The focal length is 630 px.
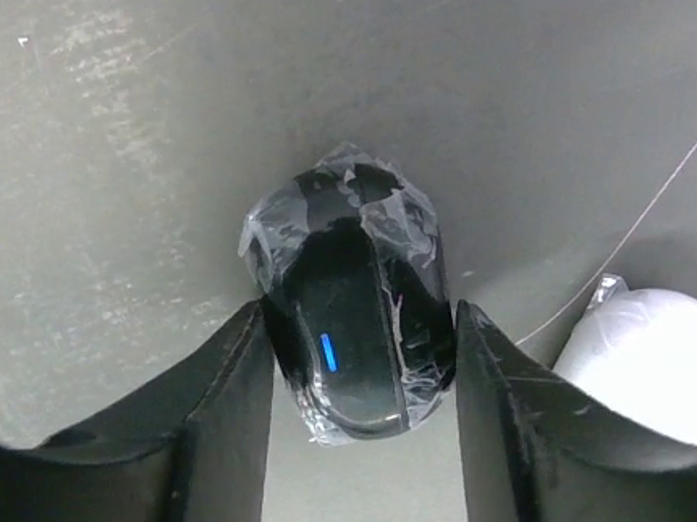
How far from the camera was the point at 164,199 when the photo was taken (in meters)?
0.14

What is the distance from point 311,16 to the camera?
0.391ft

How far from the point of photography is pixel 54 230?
0.14m

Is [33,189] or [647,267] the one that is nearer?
[33,189]

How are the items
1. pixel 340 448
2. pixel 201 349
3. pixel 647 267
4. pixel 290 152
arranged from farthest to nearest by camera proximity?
pixel 340 448 > pixel 647 267 > pixel 290 152 > pixel 201 349

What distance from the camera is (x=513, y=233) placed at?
0.485ft

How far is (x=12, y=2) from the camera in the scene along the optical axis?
11.4cm

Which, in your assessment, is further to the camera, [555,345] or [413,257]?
[555,345]

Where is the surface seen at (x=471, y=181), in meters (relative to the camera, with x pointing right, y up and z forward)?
(0.027, 0.018, 0.140)

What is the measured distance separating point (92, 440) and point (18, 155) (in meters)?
0.08

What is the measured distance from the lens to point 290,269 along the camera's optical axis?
12.3cm

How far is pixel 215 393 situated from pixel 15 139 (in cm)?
7.3

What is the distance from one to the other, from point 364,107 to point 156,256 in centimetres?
5.7

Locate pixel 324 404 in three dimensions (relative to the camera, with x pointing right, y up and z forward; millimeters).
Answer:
(-5, -29, 130)

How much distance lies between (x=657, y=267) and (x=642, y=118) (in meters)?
0.04

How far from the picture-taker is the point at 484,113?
0.13 meters

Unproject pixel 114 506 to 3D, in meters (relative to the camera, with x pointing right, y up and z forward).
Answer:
(-0.020, -0.021, 0.056)

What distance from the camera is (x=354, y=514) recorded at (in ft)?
0.64

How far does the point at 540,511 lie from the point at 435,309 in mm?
60

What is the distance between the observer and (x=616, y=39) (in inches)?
4.97

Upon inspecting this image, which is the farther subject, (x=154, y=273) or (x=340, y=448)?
(x=340, y=448)

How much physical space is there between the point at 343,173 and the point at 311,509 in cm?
11.2

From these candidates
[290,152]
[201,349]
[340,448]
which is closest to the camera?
[201,349]
